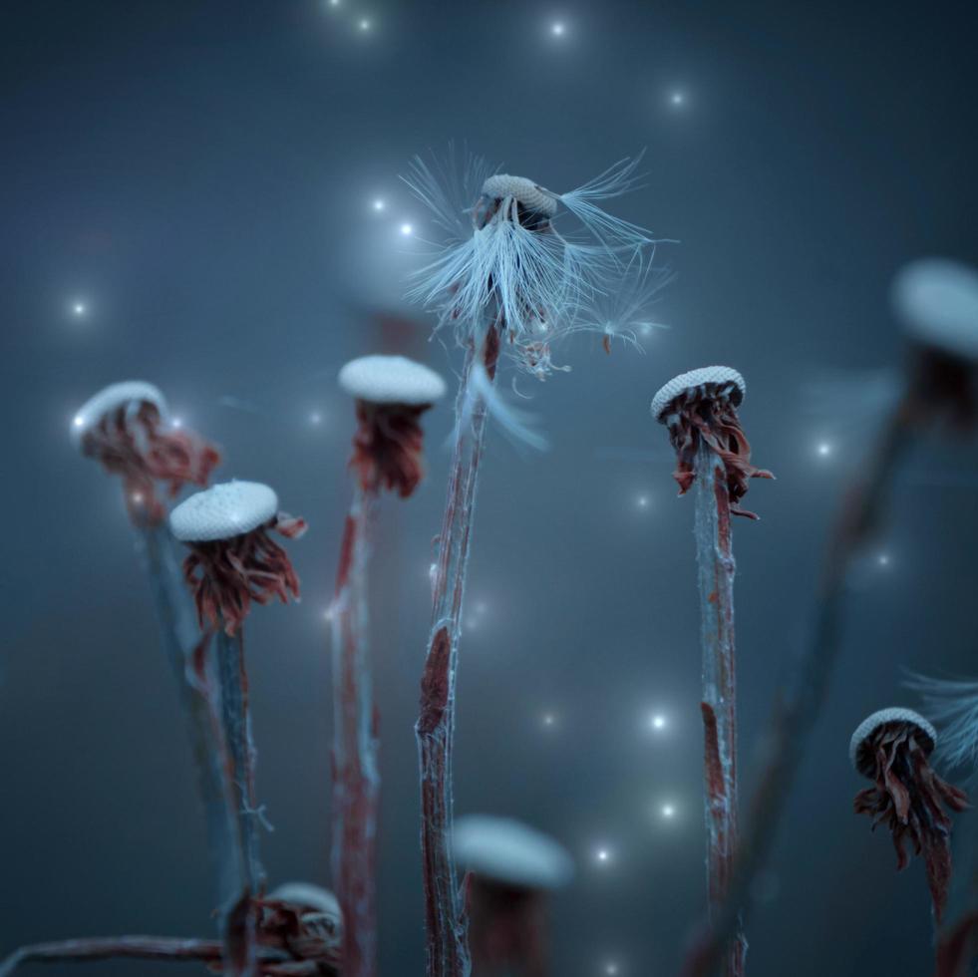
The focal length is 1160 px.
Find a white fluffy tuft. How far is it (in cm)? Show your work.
Location: (522, 256)
Edges: (435, 248), (630, 268)
Apparent span = sqrt((630 - 435)^2 + (268 - 248)^2) = 196 px
Physical span ≈ 1.9 cm
Distance = focal length * physical span / apparent span = 1160 * 1.9 / 196 = 11.2 cm
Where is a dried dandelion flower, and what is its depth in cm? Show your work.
Location: (907, 792)
Edges: (879, 712), (939, 921)
Apparent span = sqrt((939 - 879)^2 + (921 - 712)^2) = 217 px
Physical span ≈ 1.9 cm
Distance = focal length * physical span / apparent span = 1160 * 1.9 / 217 = 10.2 cm
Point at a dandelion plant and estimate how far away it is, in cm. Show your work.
Location: (148, 468)
Edges: (128, 384), (235, 898)
Apparent span = sqrt((235 - 128)^2 + (898 - 384)^2) = 525 px
Physical span ≈ 4.1 cm
Distance = focal length * physical span / apparent span = 1160 * 4.1 / 525 = 9.1 cm
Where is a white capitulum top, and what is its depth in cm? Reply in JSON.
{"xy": [510, 852], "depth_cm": 8.1}
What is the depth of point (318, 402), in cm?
14.7
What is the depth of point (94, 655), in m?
0.141
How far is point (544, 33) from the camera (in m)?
0.154
